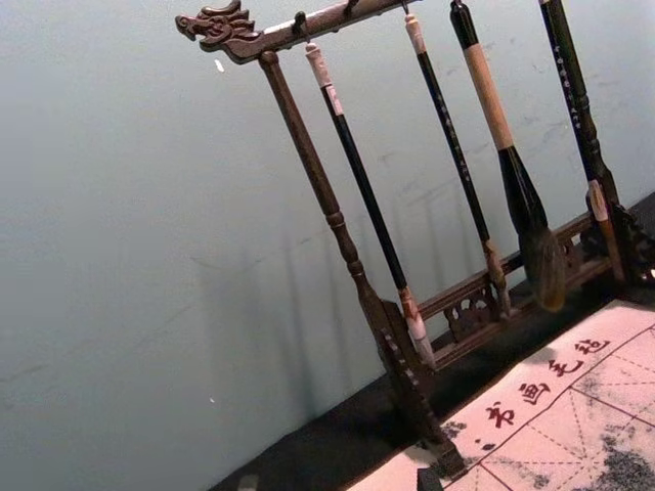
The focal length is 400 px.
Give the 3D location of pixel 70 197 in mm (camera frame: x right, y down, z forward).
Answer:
(-195, -31, 301)

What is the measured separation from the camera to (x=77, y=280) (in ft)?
1.037

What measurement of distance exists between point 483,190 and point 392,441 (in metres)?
0.242

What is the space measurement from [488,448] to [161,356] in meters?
0.271

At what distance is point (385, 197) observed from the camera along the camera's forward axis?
357 millimetres

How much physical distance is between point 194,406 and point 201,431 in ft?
0.073

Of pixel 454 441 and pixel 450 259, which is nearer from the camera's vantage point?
pixel 454 441

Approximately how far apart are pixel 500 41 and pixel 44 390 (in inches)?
20.33

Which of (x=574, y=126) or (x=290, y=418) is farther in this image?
(x=290, y=418)

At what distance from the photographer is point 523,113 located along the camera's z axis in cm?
40.1

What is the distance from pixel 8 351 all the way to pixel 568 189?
0.539 metres

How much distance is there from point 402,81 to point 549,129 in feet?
0.570

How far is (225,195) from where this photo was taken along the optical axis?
335 millimetres

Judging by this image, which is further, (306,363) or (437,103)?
(306,363)

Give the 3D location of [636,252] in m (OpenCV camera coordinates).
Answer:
(0.216, 0.009, 0.280)

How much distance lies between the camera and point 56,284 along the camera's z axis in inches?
12.29

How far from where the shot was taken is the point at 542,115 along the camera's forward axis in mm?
408

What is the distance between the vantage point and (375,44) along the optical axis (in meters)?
0.339

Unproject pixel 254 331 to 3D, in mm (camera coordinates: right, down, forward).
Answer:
(-68, 84, 366)

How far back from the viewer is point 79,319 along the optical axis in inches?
12.84

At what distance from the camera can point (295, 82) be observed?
31.9cm
